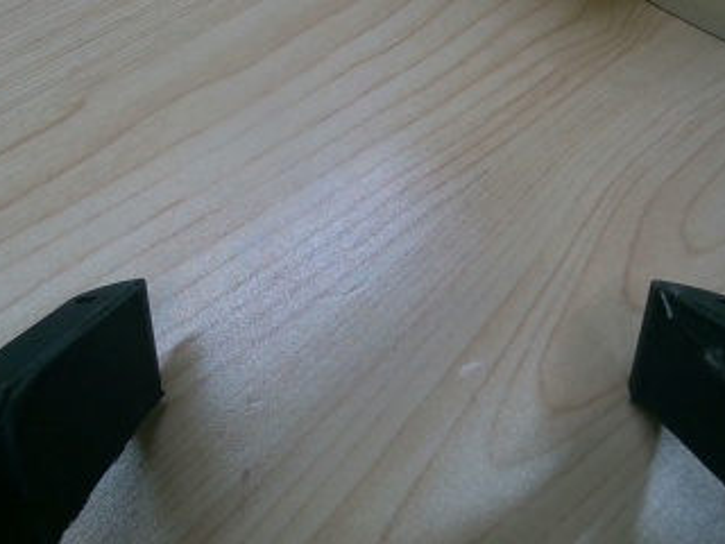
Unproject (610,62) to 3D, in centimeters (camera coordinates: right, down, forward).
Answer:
(6.8, -5.8, 13.7)

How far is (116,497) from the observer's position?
0.085 m

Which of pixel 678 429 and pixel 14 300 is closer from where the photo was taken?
pixel 678 429

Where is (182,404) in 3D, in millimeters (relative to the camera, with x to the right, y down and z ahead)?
(-35, 25, 93)

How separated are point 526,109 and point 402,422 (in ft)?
0.282

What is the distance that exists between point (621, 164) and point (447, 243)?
5.0 centimetres

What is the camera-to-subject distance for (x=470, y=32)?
0.140 meters

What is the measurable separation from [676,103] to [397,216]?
8.3 centimetres

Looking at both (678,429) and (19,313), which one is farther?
(19,313)

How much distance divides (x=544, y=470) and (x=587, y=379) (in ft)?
0.066

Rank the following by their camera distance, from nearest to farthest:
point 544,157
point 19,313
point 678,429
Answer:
point 678,429 < point 19,313 < point 544,157

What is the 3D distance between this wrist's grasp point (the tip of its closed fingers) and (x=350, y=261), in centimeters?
1.5

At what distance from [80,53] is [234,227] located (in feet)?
0.244

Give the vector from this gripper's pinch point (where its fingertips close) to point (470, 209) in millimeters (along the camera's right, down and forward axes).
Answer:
(19, -22, 0)

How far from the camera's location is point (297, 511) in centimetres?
8.5

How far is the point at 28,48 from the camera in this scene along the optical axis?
133 millimetres

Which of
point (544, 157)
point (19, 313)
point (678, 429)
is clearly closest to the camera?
point (678, 429)

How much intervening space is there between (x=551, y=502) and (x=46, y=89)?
15.3 cm

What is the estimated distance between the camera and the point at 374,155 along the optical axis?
4.72 inches

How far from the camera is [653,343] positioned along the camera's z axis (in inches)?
3.20

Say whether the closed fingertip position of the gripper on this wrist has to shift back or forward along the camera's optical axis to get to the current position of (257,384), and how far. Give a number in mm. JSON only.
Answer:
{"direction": "back", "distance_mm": 19}

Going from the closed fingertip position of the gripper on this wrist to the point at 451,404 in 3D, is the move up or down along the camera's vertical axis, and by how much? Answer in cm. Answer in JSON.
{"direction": "down", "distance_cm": 1.8}

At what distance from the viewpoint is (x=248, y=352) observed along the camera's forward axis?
0.320 feet

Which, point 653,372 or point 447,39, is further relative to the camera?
point 447,39

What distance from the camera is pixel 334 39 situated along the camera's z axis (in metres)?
0.137

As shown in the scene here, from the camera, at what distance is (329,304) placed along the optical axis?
0.102m

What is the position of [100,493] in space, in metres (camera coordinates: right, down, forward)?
(-0.047, 0.039, 0.085)
